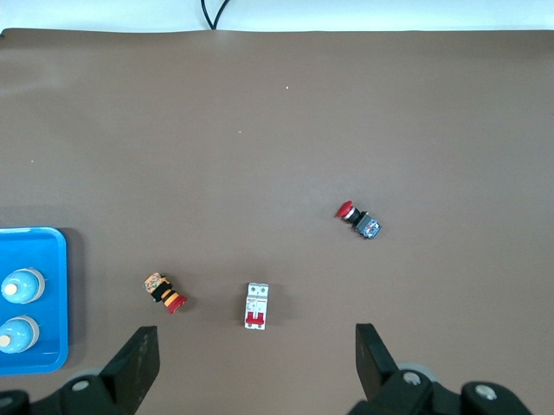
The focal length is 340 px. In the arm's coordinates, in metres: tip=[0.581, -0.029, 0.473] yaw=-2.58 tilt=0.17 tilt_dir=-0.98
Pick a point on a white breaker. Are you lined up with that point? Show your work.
White breaker: pixel (256, 298)
Where the gripper would land: (273, 254)
Gap right in the image ~ -0.029 m
Gap up in the image ~ -0.070 m
Image right, in the arm's axes = (cos(yaw), sin(yaw)) = (cos(-2.58), sin(-2.58)) = (-0.846, -0.533)
Image up, in the arm's axes = (-sin(yaw), cos(yaw)) = (0.533, -0.846)
Move = gap right * image right + gap up * image up = -0.029 * (-0.846, -0.533) + (-0.070) * (0.533, -0.846) = (-0.013, 0.075) m
New position = tip + move = (0.581, -0.029) + (-0.013, 0.075) = (0.568, 0.046) m
Distance to move = sqrt((-0.013)**2 + 0.075**2) = 0.076 m
Lined up (within 0.02 m)? 0.076 >= 0.02, so no
